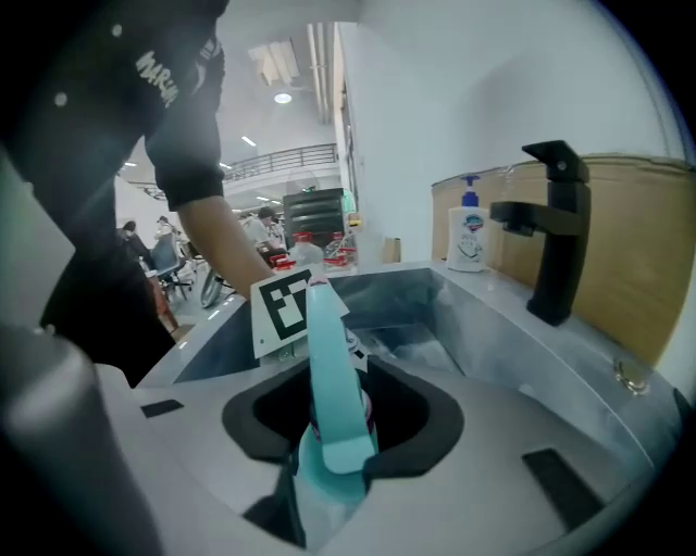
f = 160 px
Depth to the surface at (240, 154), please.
It's roughly 400.7cm from the lens.
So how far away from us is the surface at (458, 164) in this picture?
33.9cm from the camera.
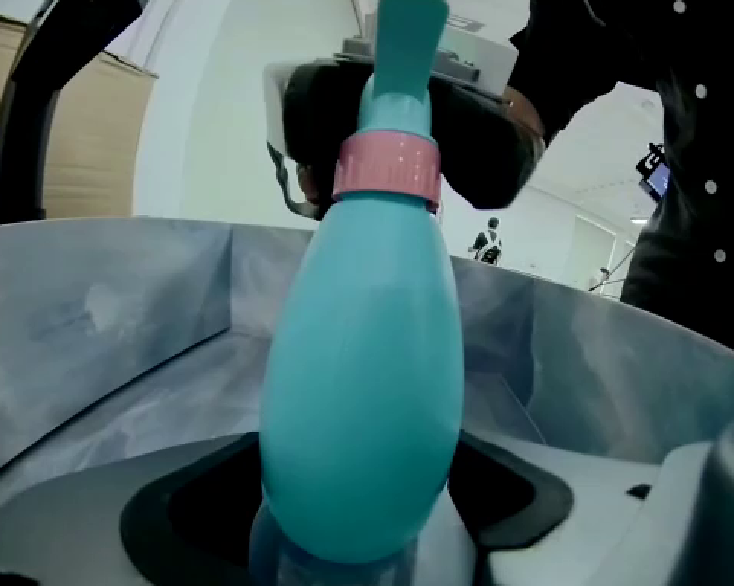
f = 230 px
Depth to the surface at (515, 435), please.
It's roughly 16.7cm from the lens.
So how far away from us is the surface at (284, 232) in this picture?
25.7cm from the camera.
